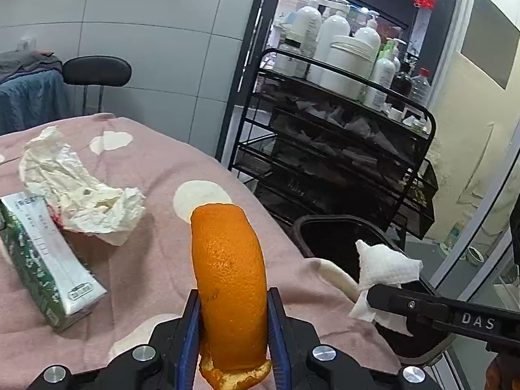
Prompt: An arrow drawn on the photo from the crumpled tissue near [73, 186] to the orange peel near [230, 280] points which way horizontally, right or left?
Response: right

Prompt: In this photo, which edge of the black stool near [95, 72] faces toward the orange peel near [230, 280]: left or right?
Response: right

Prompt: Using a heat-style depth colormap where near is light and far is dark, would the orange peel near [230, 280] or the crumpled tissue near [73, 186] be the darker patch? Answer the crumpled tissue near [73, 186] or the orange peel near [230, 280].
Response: the crumpled tissue

